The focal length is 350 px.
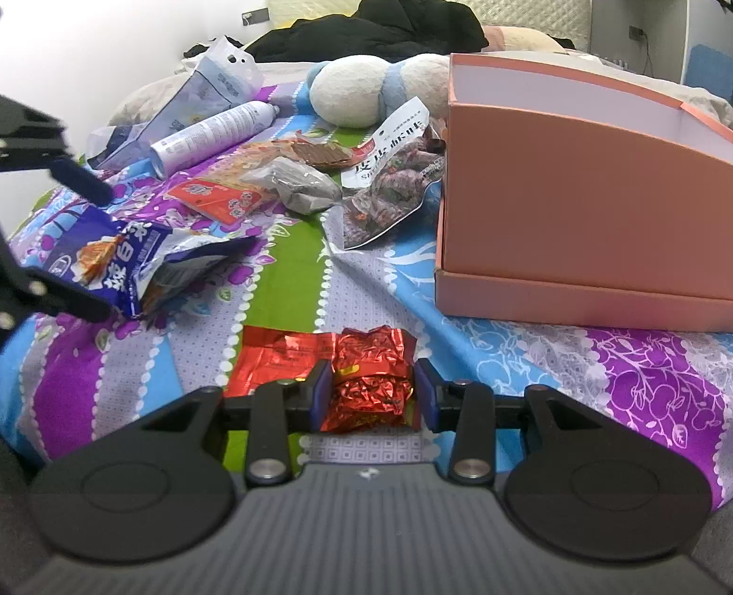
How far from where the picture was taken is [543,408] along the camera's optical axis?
75 millimetres

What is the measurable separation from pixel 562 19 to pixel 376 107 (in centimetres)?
185.0

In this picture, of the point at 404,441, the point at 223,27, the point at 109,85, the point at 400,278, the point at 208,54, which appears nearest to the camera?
the point at 404,441

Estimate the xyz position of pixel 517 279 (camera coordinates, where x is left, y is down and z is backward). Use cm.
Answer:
(-7.9, -0.9, -17.2)

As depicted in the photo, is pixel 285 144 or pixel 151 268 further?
pixel 285 144

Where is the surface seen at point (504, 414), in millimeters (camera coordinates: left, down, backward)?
(-38, 33, -87)

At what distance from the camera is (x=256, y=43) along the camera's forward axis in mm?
699

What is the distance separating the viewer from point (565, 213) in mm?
140

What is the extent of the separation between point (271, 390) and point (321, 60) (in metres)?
0.830

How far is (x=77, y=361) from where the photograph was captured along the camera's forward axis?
185 millimetres

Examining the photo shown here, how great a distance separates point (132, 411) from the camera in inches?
6.67

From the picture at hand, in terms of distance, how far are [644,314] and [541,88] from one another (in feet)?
1.038

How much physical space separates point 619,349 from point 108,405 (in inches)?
12.10

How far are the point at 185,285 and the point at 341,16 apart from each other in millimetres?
829

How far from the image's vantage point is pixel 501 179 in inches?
5.47

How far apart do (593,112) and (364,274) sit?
37.4 centimetres

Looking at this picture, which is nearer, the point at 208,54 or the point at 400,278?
the point at 400,278

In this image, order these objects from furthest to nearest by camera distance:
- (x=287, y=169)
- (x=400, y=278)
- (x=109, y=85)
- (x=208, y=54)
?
1. (x=109, y=85)
2. (x=208, y=54)
3. (x=287, y=169)
4. (x=400, y=278)

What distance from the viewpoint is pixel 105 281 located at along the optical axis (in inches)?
7.60

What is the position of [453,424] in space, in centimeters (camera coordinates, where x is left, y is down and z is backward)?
(-2.5, 3.8, -9.6)

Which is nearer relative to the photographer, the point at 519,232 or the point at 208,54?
the point at 519,232

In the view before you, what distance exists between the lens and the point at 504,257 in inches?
6.54

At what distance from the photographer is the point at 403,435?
144 mm
